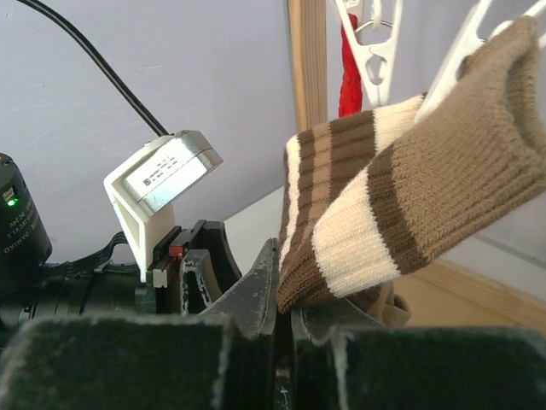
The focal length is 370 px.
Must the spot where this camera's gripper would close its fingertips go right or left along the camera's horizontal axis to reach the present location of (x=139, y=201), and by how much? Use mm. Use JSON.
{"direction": "left", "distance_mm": 72}

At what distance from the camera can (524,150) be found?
63 millimetres

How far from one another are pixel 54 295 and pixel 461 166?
205 millimetres

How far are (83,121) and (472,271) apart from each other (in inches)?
26.41

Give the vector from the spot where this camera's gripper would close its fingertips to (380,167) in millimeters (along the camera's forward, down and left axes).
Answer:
(-70, -25, -19)

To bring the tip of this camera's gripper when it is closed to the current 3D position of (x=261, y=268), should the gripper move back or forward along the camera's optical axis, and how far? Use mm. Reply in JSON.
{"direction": "back", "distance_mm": 40}

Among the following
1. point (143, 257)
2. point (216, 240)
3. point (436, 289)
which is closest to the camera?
point (143, 257)

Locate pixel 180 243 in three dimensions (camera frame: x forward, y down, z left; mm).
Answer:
(202, 21, 50)

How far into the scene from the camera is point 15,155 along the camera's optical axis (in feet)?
1.891

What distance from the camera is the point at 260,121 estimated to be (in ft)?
2.763

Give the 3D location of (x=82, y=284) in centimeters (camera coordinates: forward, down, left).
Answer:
(20.1, 4.2, 10.3)

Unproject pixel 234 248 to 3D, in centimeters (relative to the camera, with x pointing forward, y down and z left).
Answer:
(73.6, 8.5, 7.7)

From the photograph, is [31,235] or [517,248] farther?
[517,248]

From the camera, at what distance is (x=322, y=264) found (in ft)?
0.267

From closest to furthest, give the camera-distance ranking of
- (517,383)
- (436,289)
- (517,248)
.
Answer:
(517,383) → (436,289) → (517,248)

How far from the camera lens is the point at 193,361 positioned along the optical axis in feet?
0.102

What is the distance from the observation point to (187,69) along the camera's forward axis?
68.9cm

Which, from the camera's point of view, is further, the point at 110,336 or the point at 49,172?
the point at 49,172

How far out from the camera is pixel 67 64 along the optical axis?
0.570m

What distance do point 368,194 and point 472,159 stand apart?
0.021 metres

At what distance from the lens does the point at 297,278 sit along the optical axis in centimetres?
8.4

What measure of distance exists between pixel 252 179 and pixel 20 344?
0.867 metres

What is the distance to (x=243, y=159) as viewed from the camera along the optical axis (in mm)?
856

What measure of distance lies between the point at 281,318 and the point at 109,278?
156 mm

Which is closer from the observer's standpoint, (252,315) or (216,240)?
(252,315)

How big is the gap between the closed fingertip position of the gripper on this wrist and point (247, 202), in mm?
767

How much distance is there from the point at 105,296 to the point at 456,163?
18.7 cm
